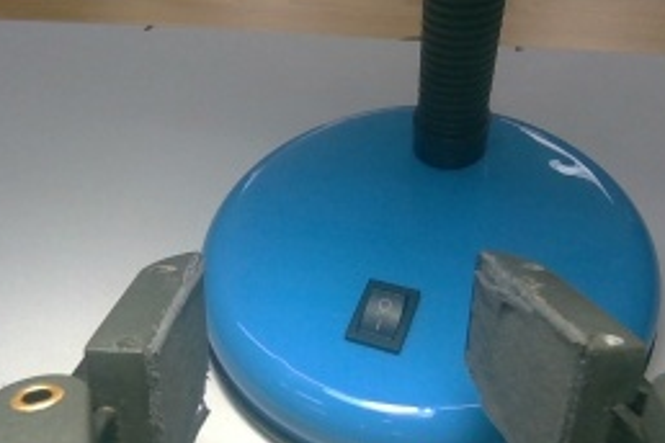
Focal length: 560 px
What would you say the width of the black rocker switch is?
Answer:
0.6 inches
